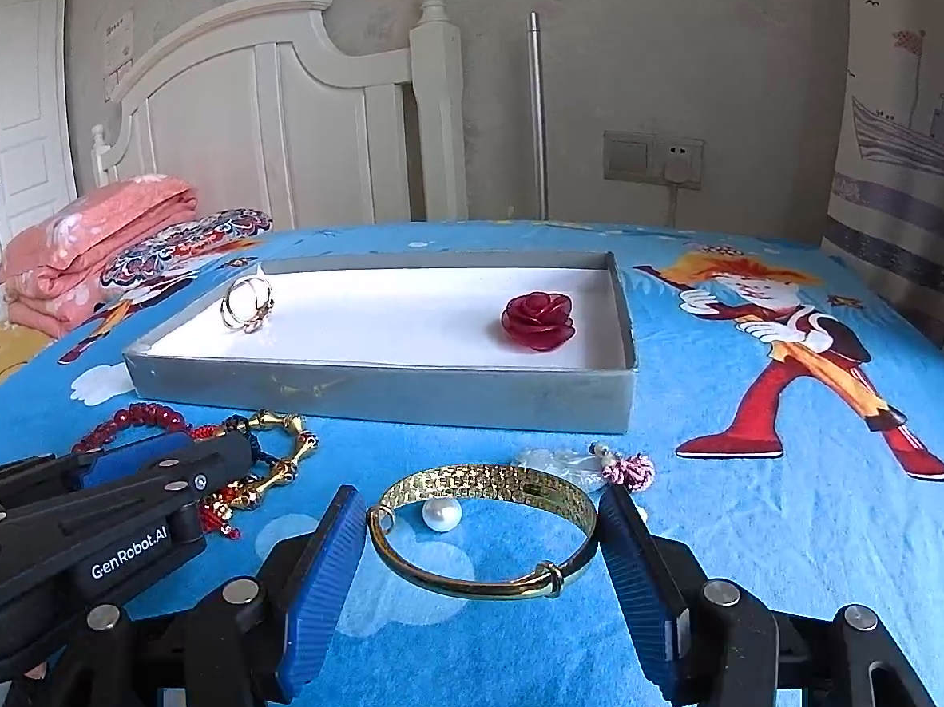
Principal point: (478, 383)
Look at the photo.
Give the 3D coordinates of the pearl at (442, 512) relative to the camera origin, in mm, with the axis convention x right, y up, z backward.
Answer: (-14, -48, -167)
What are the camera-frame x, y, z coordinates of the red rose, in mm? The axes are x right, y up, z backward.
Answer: (32, 30, -274)
